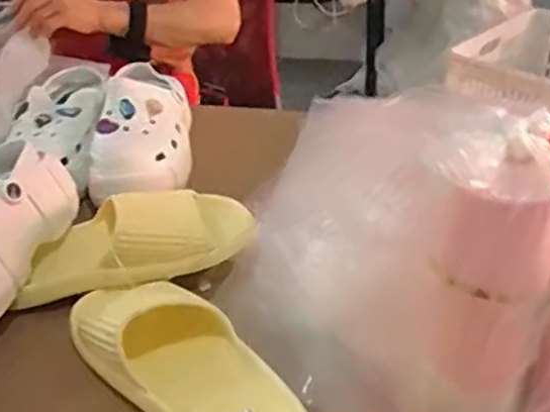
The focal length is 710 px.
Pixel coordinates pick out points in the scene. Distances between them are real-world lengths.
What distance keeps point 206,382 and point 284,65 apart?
1.943 m

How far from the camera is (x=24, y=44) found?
92.4 cm

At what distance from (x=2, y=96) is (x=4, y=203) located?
239 mm

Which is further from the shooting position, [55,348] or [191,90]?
[191,90]

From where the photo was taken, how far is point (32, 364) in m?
0.569

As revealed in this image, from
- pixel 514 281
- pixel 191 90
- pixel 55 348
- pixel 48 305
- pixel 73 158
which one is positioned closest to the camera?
pixel 514 281

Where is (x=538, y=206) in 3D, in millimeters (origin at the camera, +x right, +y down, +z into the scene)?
(126, 0, 358)

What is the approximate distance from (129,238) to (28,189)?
119mm

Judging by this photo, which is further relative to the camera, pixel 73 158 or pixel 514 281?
pixel 73 158

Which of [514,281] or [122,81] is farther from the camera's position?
[122,81]

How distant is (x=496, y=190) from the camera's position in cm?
36.1

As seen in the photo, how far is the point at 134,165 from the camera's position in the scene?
760mm

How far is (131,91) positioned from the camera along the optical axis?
81.8 centimetres

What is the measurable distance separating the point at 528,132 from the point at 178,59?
911 mm

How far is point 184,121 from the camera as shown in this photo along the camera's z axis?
85.5cm

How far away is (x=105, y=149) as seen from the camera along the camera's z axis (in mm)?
765

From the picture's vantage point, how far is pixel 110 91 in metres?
0.811

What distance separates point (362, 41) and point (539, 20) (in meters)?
0.533

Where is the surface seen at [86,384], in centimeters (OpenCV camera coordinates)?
(-14.9, 14.0, 54.9)

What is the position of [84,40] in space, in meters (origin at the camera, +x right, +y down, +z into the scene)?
(-0.276, -0.239, 0.996)

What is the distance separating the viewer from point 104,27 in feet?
3.234

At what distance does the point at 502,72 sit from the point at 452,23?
28.1 centimetres

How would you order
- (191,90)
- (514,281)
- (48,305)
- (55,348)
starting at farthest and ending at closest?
(191,90) > (48,305) > (55,348) > (514,281)
